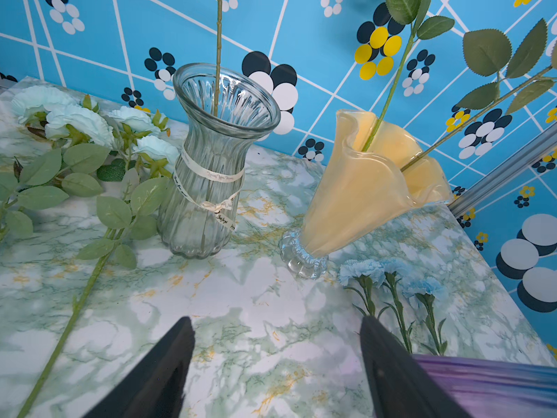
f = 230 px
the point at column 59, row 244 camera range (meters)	0.271
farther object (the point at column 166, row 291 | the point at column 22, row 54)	point at column 22, row 54
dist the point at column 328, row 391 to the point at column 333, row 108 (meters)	0.478
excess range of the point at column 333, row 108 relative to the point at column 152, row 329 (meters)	0.252
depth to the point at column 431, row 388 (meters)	0.065
